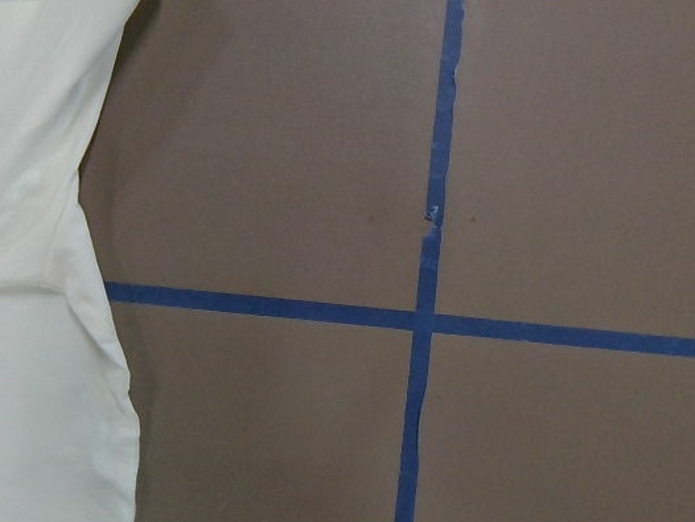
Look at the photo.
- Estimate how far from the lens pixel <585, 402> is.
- ~32.8 cm.
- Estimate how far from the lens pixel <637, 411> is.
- ~32.9 cm.
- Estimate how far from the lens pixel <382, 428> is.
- ~32.3 cm.
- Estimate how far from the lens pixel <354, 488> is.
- ~32.1 cm.
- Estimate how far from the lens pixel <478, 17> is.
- ~33.2 cm.
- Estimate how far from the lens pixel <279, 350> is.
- ~32.2 cm.
